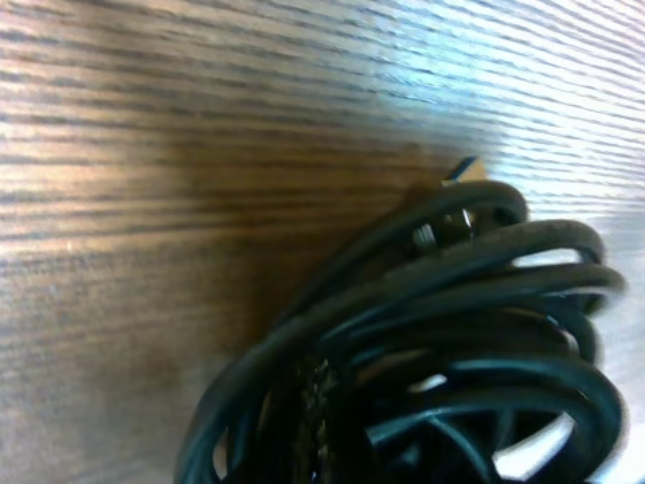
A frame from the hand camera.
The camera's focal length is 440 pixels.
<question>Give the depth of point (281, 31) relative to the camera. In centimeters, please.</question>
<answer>7.4</answer>
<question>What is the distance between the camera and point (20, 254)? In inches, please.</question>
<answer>2.7</answer>
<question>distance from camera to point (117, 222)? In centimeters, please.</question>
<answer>7.3</answer>
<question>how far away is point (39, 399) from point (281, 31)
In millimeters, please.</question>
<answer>79</answer>
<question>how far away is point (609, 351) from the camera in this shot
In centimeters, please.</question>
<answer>25.1</answer>
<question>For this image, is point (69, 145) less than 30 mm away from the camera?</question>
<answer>Nope.</answer>
